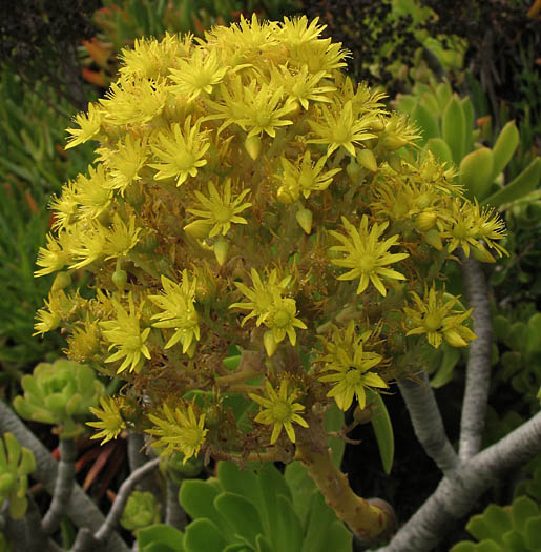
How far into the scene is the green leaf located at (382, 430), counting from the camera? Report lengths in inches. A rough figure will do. Around 13 in.
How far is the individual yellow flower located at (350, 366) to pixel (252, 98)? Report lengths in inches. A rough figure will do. Looks like 3 in.
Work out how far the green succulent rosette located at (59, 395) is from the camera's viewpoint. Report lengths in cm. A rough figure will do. It's about 38 cm away.
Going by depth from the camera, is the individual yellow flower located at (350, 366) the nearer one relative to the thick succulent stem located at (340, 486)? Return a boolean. True
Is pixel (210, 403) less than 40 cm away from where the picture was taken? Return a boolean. True
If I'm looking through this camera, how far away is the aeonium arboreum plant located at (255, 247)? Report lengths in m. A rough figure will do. The camera is 0.26 m from the aeonium arboreum plant located at (255, 247).
